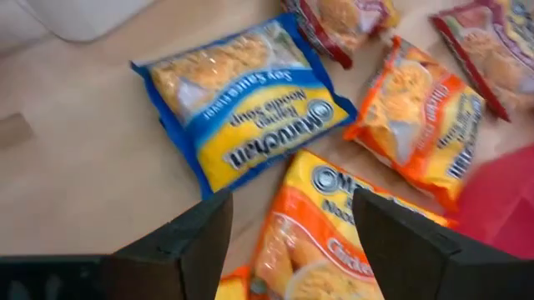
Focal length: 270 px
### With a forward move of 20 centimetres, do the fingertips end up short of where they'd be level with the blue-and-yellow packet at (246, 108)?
nope

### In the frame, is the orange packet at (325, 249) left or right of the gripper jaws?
right

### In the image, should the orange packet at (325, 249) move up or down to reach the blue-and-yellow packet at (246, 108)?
up

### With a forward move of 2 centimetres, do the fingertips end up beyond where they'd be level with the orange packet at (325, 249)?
nope

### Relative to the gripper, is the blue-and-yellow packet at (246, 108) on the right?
nope

